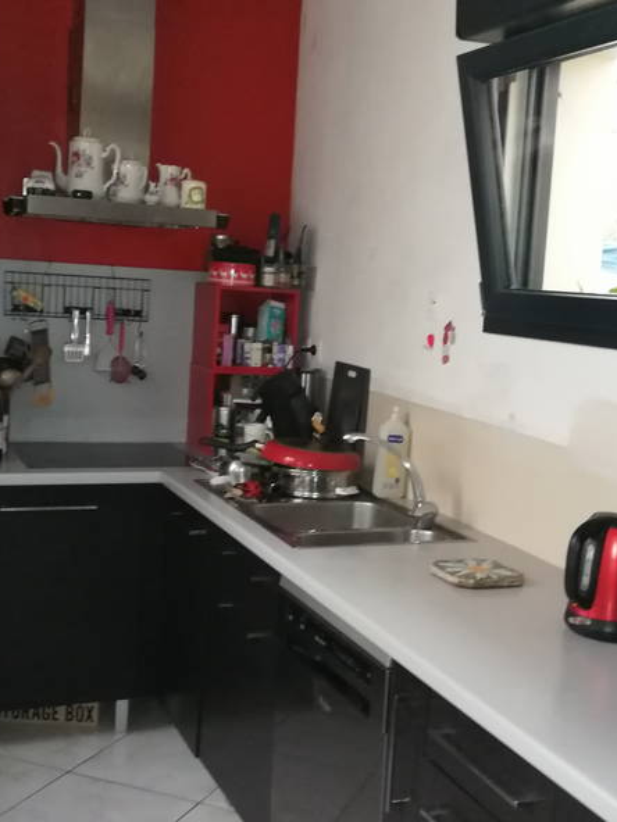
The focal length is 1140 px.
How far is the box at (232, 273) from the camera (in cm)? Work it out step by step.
Edge pixels: (207, 271), (256, 276)
True span: about 17.4 cm
Span in the image = sqrt((256 - 207)^2 + (276 - 271)^2) = 49 px
Depth = focal length * true span / span in the image = 1140 * 17.4 / 49 = 404.8 cm
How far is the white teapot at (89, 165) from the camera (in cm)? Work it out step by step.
Edge pixels: (54, 165), (119, 165)
True span: about 20.6 cm
Span in the image = 119 - 54 = 65 px
Depth = focal length * true span / span in the image = 1140 * 20.6 / 65 = 361.3 cm
